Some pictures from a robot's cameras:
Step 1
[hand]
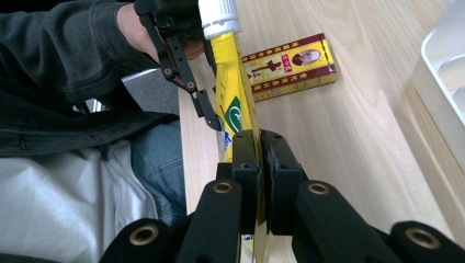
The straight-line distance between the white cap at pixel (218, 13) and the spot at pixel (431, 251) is eleven centimetres.
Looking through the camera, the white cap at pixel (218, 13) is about ten centimetres away.
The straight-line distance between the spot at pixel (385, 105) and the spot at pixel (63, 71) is forty-three centimetres.
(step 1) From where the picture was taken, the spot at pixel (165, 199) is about forty-two centimetres away.
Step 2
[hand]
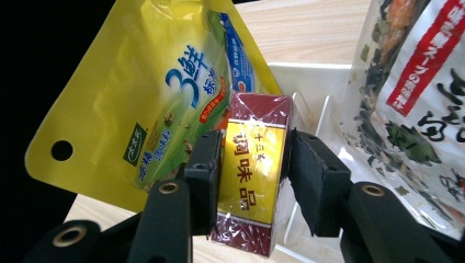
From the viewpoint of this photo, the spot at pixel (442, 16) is nine centimetres away.
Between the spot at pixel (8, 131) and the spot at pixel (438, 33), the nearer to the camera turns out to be the spot at pixel (438, 33).
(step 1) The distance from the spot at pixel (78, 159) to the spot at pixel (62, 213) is ten centimetres.
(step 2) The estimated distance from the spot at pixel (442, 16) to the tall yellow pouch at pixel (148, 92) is twelve centimetres.
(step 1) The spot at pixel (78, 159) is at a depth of thirty-seven centimetres.
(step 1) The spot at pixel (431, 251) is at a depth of five centimetres.
